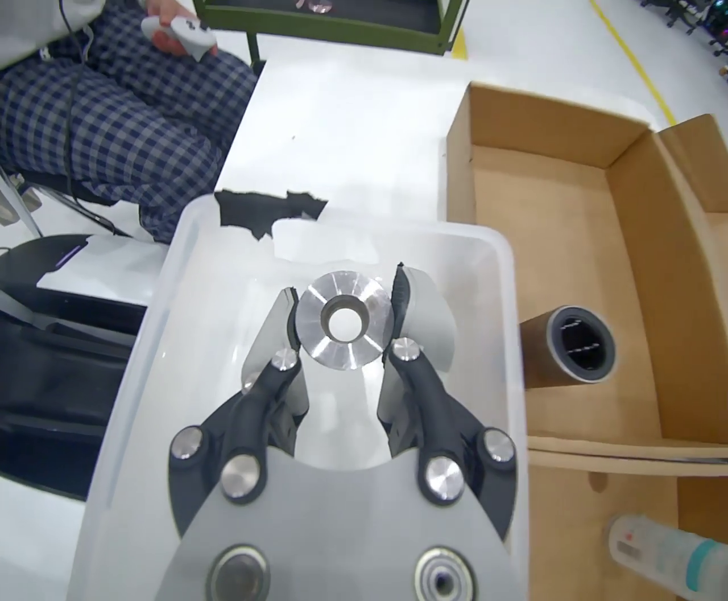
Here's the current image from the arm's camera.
### How far apart are the spot at (106, 517) and the spot at (222, 313) in real space, point to point, in cm? Just the number.
14.7

### Is the spot at (466, 44) nearer to the camera than the spot at (222, 313), or the other way round?
spot at (222, 313)

### How far away does the spot at (553, 529) sit from the point where this was shot, in cm? Just the number.
18.8

### Which is the more faraway one, the spot at (571, 21) or the spot at (431, 73)?
spot at (571, 21)

### At what distance from the camera does the spot at (156, 101) appear, in cm? Just the number.
46.8

### Tell me how far into the scene the spot at (106, 517) sits, measured from the camera. Measure in cm. Just the number.
11.4

### Not the pixel distance, the real one: how far is the spot at (156, 101) from the spot at (466, 44), in cm? Just the number.
178.2

